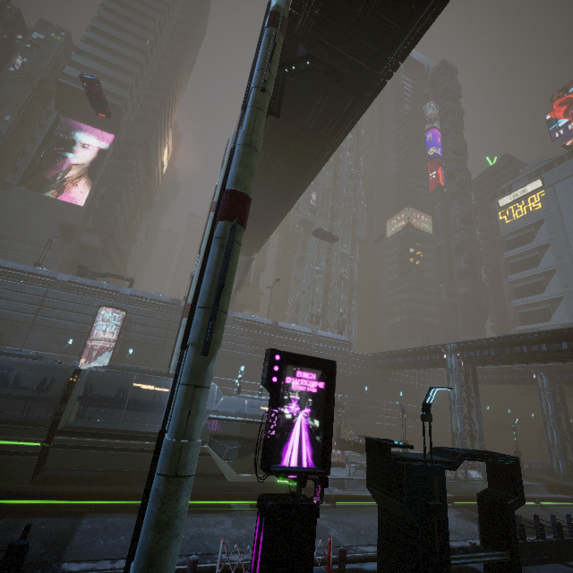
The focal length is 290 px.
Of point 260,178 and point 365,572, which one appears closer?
point 365,572

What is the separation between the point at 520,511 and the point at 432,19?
3230 centimetres

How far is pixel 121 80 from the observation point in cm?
4784

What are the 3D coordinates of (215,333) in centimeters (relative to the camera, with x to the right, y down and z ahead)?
(-174, 115, 699)

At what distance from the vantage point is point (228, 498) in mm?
15594

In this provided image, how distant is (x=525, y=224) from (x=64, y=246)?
89.6 m

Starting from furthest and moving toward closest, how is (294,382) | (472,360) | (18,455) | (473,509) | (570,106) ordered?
(570,106), (472,360), (473,509), (18,455), (294,382)

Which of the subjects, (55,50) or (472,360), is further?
(55,50)

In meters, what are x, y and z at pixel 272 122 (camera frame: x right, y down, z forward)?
(-0.85, -10.01, 17.45)

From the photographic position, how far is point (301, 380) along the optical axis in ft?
28.5

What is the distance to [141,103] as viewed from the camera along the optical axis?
2156 inches

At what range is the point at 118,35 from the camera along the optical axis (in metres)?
50.2

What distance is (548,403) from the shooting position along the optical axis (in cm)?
3347

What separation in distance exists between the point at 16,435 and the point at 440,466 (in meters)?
16.7

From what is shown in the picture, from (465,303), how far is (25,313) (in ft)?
261

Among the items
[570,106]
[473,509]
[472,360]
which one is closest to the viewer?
[473,509]

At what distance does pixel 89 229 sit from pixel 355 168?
6181 centimetres

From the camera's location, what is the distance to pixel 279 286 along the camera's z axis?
7350 centimetres

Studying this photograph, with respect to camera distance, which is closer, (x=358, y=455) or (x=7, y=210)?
(x=358, y=455)

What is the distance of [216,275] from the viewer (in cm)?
743

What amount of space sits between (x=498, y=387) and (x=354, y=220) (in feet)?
144

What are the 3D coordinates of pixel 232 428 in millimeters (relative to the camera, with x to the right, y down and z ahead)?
(-2957, 7747, 15641)

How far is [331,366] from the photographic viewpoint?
9094 mm
